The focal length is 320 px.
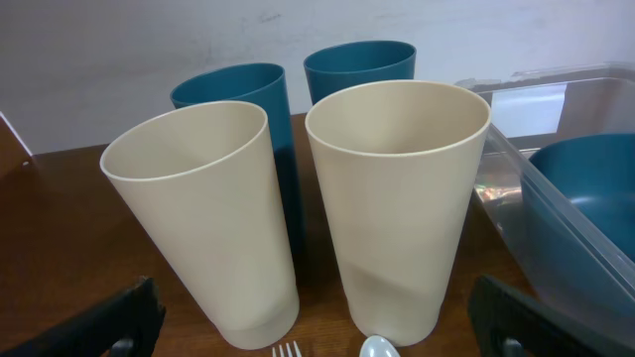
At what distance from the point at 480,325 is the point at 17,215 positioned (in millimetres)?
595

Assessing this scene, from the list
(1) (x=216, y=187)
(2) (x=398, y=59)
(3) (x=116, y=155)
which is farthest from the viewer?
(2) (x=398, y=59)

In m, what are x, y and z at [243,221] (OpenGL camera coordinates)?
(-0.039, -0.022, -0.167)

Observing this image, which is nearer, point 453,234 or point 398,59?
point 453,234

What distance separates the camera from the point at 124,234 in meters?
0.381

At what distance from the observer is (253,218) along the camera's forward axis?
0.172m

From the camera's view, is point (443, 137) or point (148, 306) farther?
point (443, 137)

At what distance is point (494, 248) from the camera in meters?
0.286

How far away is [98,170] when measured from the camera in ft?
1.741

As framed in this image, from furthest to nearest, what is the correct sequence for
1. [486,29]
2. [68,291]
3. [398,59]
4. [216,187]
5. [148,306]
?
[486,29] > [68,291] > [398,59] > [216,187] > [148,306]

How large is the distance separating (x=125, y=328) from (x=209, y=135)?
0.512 feet

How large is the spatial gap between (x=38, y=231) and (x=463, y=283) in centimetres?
50.4

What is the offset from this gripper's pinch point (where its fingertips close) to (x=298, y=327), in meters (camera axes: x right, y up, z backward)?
(-0.015, -0.083, -0.156)

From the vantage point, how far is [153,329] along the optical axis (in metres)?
0.091

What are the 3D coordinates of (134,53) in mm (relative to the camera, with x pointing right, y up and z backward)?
(-297, 203, -514)

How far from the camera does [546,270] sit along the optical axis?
8.83 inches

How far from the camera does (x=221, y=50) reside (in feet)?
1.679

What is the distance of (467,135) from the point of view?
0.169m

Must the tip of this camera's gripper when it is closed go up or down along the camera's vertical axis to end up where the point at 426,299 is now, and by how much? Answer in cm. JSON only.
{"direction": "down", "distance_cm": 4.0}

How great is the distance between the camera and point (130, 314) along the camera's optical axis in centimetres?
8.0

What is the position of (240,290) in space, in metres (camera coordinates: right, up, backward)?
(-0.047, -0.067, -0.193)

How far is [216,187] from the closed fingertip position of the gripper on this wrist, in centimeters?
7.6

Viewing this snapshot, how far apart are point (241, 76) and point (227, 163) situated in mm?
159

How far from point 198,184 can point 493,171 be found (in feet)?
0.793

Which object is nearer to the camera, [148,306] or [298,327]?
[148,306]

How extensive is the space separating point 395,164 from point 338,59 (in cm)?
19.1

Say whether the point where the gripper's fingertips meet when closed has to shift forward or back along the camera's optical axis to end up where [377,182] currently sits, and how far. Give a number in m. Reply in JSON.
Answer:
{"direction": "forward", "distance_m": 0.044}
